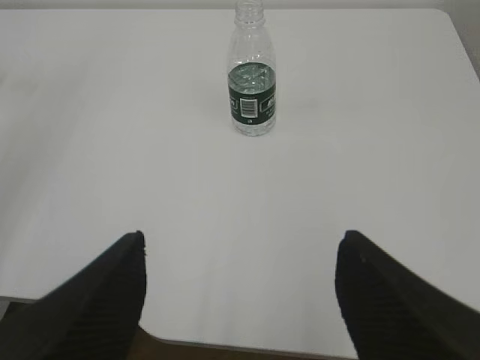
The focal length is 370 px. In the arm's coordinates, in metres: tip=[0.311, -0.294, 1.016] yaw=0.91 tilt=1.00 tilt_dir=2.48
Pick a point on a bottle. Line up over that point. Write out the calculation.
Bottle: at (250, 64)
Where the gripper would land: (234, 348)
Offset right in the picture ≈ 0.021 m
Offset up in the picture ≈ 0.282 m
Picture right, in the arm's axes = (cos(yaw), sin(yaw)) = (cos(0.91), sin(0.91)) = (0.614, 0.790)
Picture up, in the arm's axes = (-sin(yaw), cos(yaw)) = (-0.790, 0.614)
Move = offset right × picture right + offset up × picture up = 0.021 × (0.614, 0.790) + 0.282 × (-0.790, 0.614) = (-0.210, 0.190) m
Goal = tip + move = (0.311, -0.294) + (-0.210, 0.190) = (0.101, -0.104) m
Distance to move = √((-0.210)² + 0.190²) = 0.283 m
Lined up before the move (within 0.02 m)? 0.283 ≥ 0.02, so no
